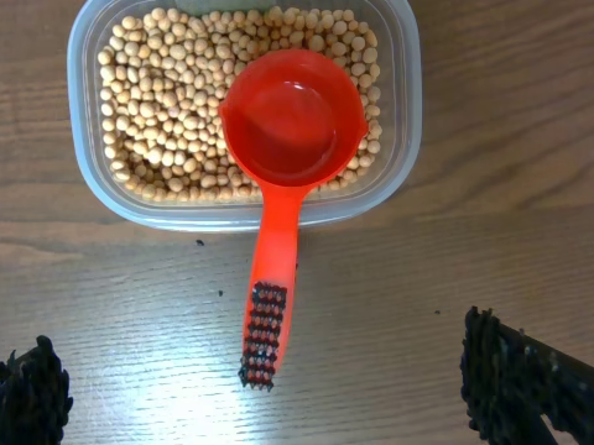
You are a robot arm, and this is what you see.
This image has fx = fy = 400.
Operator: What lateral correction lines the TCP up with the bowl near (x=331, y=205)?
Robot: Something like 4.0 cm right.
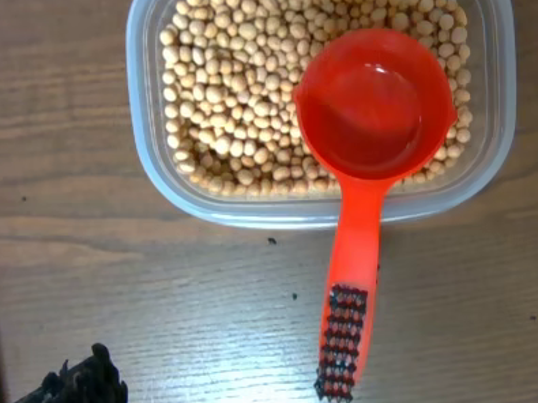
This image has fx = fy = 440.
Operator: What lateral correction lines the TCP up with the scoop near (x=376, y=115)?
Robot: Something like 2.2 cm right.
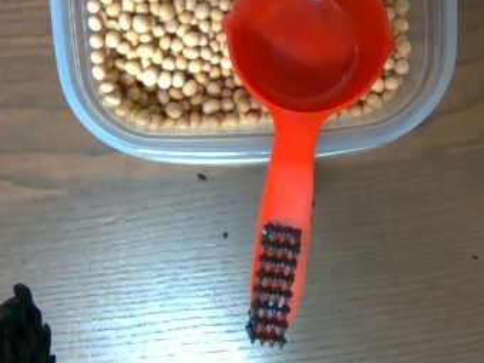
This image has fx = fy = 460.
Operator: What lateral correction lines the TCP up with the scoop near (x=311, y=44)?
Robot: Something like 2.2 cm right.
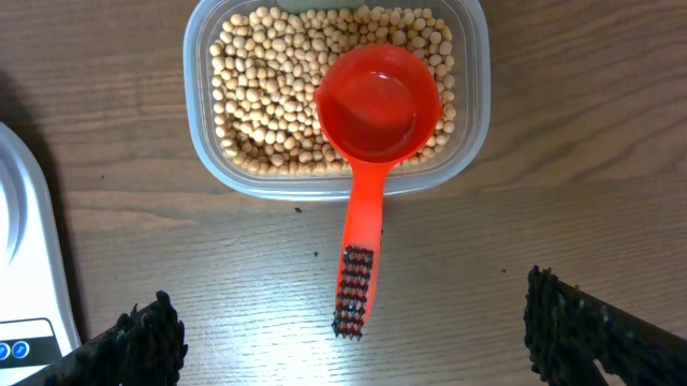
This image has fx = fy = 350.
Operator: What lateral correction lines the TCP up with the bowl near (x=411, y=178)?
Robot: Something like 4.0 cm right.
